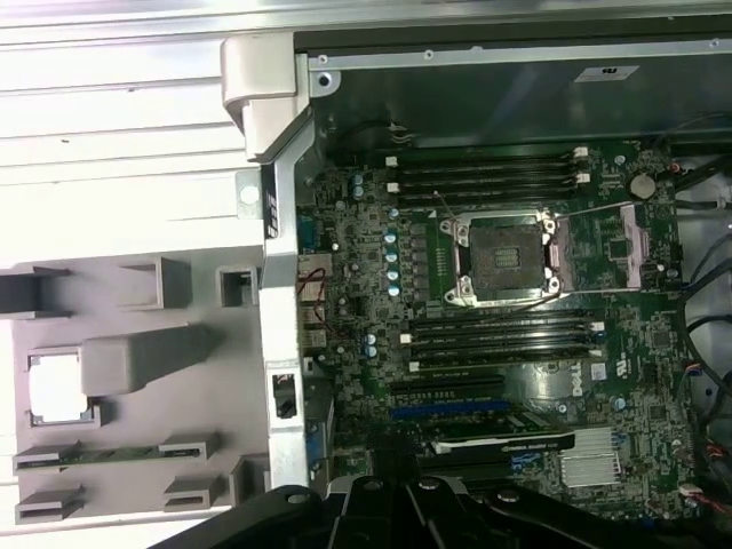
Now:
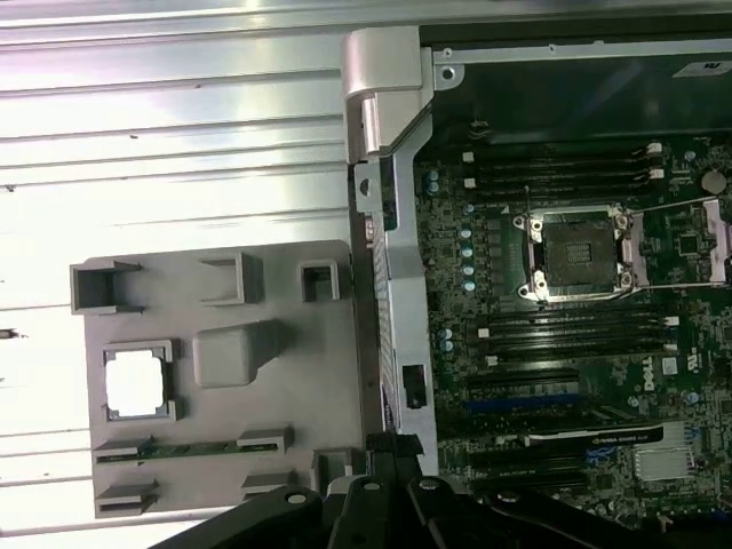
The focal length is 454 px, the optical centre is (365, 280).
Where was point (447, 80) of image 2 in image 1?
[324, 87]
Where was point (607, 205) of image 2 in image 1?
[536, 209]
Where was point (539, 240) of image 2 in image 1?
[465, 245]
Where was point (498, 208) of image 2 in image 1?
[424, 213]
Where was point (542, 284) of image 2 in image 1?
[468, 289]
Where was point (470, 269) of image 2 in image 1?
[394, 274]
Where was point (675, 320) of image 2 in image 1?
[601, 326]
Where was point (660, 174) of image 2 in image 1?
[586, 178]
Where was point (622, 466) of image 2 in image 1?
[550, 472]
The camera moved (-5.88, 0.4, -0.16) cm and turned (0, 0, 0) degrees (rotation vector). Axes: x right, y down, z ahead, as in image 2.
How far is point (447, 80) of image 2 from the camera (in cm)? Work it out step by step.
Same point in image 1: (324, 87)
Lens distortion: small
Without the rotation = (324, 87) rotated by (0, 0, 0) degrees = (324, 87)
Shift in x = 324 − 447 = -123 px
Pixels from centre = 324 − 365 = -41 px
Depth = (focal length × move right − pixels from centre × move ahead) ÷ shift = (454 × (-5.88) − (-41) × (-0.16)) ÷ (-123) = (-2669.52 − 6.56) ÷ (-123) = -2676.08 ÷ (-123) = 21.8 cm
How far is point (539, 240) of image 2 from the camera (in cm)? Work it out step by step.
Same point in image 1: (465, 245)
Lens distortion: small
Without the rotation = (465, 245) rotated by (0, 0, 0) degrees = (465, 245)
Shift in x = 465 − 539 = -74 px
Pixels from centre = 465 − 365 = 100 px
Depth = (focal length × move right − pixels from centre × move ahead) ÷ shift = (454 × (-5.88) − 100 × (-0.16)) ÷ (-74) = (-2669.52 − (-16)) ÷ (-74) = -2653.52 ÷ (-74) = 35.9 cm
